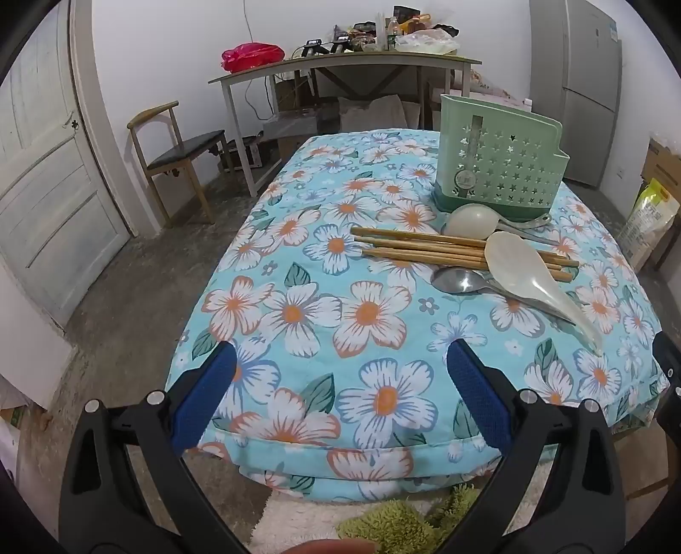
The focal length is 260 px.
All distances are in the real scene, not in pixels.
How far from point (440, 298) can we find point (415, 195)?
0.164 metres

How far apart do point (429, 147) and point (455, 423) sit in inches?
17.33

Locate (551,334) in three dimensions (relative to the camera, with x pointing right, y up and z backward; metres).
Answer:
(0.184, -0.055, -0.169)

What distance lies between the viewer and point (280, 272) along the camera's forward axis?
244 millimetres

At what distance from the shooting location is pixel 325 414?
15.5 cm

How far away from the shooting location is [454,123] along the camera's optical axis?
23.0cm

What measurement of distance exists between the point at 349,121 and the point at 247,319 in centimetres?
140.0

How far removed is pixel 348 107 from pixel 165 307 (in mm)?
1412

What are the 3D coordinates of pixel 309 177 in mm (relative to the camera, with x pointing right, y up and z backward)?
(-51, 149, -394)

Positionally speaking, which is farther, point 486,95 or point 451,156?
point 486,95

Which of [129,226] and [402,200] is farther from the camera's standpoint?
[129,226]

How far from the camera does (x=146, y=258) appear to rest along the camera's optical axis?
1137 mm

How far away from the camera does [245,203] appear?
54.22 inches

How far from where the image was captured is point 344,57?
30.99 inches

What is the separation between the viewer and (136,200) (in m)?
1.120

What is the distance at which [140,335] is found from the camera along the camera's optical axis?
78.9 cm

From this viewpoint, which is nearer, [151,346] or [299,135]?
[151,346]
